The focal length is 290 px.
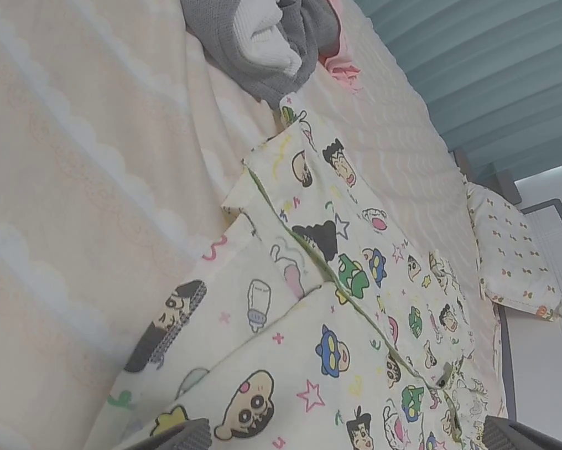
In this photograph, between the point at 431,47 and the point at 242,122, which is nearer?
the point at 242,122

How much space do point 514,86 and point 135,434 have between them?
5.819 feet

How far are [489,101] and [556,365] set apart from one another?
4.264 feet

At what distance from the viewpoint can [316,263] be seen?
25.7cm

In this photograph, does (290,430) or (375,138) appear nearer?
(290,430)

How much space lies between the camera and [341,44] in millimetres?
419

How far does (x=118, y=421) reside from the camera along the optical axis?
11.8 cm

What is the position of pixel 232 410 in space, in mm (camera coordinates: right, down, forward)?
(-33, 106, 148)

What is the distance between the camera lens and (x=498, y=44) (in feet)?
3.35

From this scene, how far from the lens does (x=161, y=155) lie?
0.20 meters

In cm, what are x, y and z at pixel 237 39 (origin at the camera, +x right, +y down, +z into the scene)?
(-4.6, -17.2, 25.4)

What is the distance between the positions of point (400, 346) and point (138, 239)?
30.6cm

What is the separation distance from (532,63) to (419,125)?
881mm

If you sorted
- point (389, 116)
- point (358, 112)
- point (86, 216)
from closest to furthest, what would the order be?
point (86, 216)
point (358, 112)
point (389, 116)

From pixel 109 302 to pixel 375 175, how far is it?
0.40m

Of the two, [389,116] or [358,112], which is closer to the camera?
[358,112]

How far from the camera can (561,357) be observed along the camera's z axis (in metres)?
0.61

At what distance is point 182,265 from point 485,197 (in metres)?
1.33

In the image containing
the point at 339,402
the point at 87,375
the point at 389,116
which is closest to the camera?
the point at 87,375

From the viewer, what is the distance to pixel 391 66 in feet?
3.10

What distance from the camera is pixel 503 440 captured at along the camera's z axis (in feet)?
0.17

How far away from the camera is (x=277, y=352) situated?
18.2cm

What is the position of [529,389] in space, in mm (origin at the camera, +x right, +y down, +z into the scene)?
(825, 531, 626)
